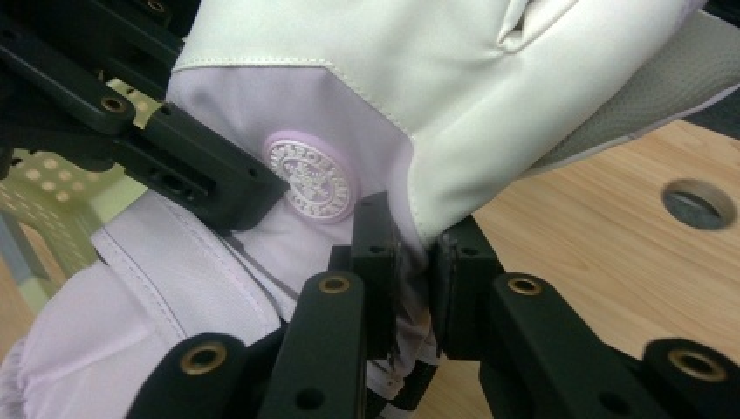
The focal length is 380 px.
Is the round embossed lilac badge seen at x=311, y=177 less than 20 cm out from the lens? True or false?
True
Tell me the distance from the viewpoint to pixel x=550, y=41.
7 cm
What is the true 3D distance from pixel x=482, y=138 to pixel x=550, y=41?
2 cm
